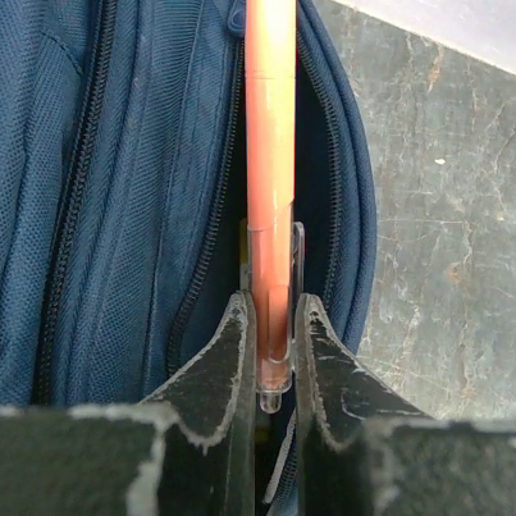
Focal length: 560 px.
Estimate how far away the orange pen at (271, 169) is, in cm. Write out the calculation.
Physical size ≈ 1.1 cm
Opposite edges: (247, 169), (295, 169)
Size in pixels = 295 - 247 = 48 px
Distance from the camera = focal length * physical size / size in pixels = 560 * 1.1 / 48 = 12.8 cm
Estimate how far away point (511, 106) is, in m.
0.611
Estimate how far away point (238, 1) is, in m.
0.204
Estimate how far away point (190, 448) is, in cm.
3.9
